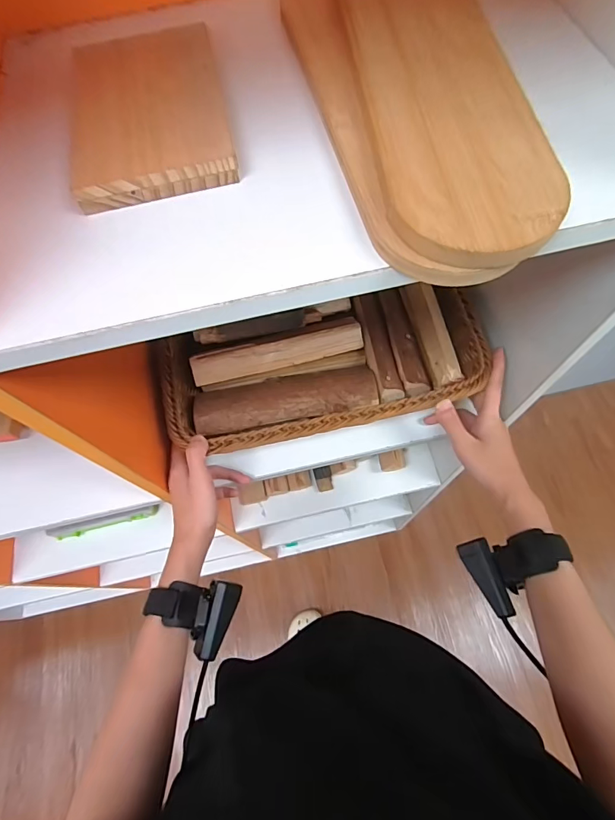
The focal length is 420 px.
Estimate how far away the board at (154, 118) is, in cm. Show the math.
Edge pixels: (69, 137), (227, 106)
True size ≈ 9.7 cm
Size in the image = √((227 - 69)² + (137 - 106)²) = 161 px
Distance from the camera = focal length · true size / size in the image = 420 · 9.7 / 161 = 25.3 cm
